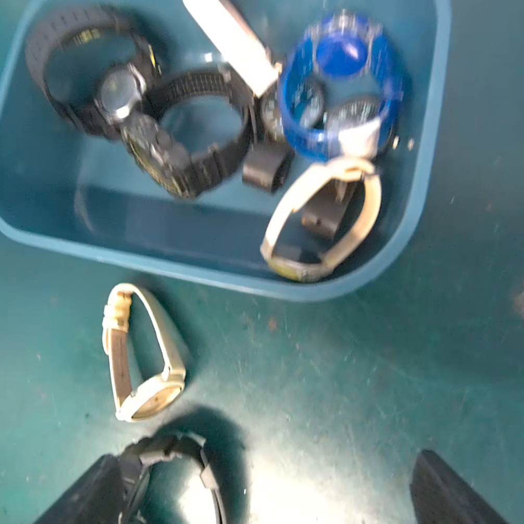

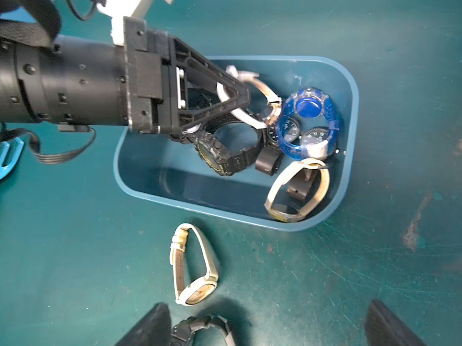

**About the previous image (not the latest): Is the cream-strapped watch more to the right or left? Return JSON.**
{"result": "left"}

